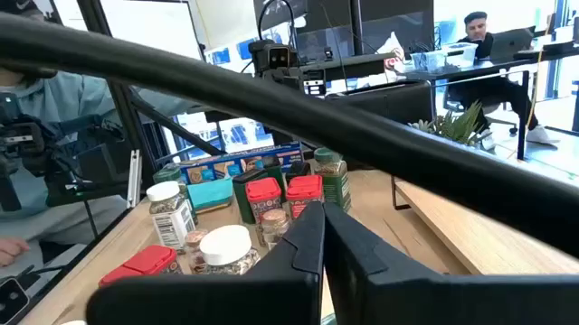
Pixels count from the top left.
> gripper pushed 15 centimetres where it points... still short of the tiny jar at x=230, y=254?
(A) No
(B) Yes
A
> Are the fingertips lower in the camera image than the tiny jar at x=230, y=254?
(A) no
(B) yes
A
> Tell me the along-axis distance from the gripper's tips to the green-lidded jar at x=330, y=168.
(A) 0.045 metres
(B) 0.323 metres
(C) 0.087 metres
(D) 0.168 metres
B
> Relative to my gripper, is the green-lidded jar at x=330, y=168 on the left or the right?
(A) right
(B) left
A
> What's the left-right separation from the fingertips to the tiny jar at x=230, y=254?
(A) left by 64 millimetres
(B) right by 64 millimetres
A
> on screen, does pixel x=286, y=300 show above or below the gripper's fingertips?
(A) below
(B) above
A
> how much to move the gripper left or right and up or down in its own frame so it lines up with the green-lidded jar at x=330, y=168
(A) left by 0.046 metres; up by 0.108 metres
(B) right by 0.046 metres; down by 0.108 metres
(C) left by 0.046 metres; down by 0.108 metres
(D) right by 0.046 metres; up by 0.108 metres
B
